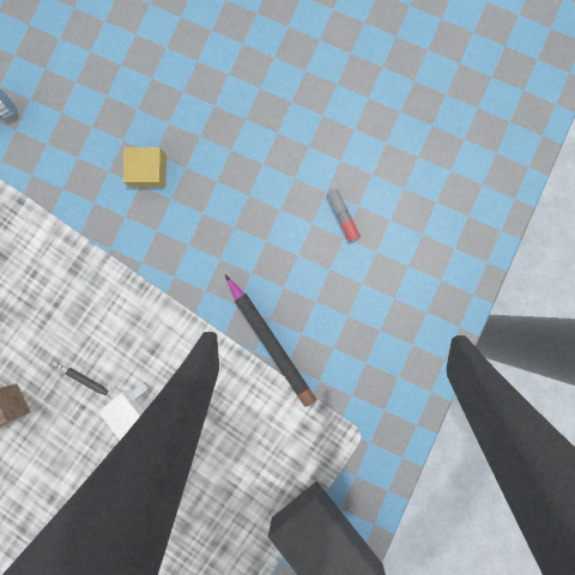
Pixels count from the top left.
Calculate the gripper-frame translation, excluding approach, that aligns the gripper with the block located at 144,167. (Unit: centimetres)
Answer: left by 13.8 cm, up by 0.9 cm
Left or right: where is the plug located at 82,379 relative to the jaws?
Answer: left
How do I get my jaws over to the plug located at 123,411? Need all three directions. (Unit: centimetres)
Answer: left by 15.3 cm, down by 16.6 cm, forward by 17.0 cm
right of the claw: the marker located at 272,344? Return a boolean.
Answer: false
My hand camera: how far up or down to the plug located at 82,379 from my aim, in centimetres?
Answer: down by 14.8 cm
How far forward until the jaws are level with the marker located at 272,344, in centimetres?
Answer: approx. 19.4 cm
Does the robot need to move its hand up or down, as its camera sees things, to point at the block located at 321,538?
Answer: down
